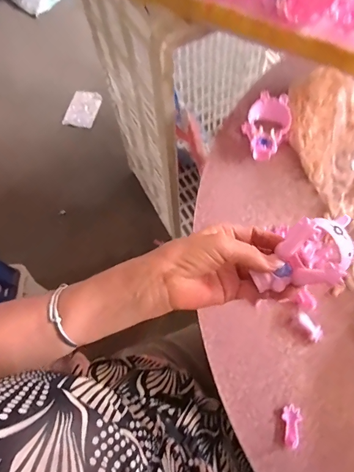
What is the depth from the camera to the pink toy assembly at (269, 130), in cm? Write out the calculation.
Opposite edges: (286, 94), (253, 159)
True size parallel to the image plane ~ 10.9 cm
Size in pixels = sqrt((286 - 253)**2 + (159 - 94)**2) = 73 px
Focal length ~ 340 px
Distance = focal length * true size / size in pixels = 340 * 10.9 / 73 = 50.8 cm
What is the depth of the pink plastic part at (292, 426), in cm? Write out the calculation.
Opposite edges: (291, 404), (291, 449)
True size parallel to the image plane ~ 4.9 cm
Size in pixels = 449 - 404 = 45 px
Distance = focal length * true size / size in pixels = 340 * 4.9 / 45 = 37.0 cm
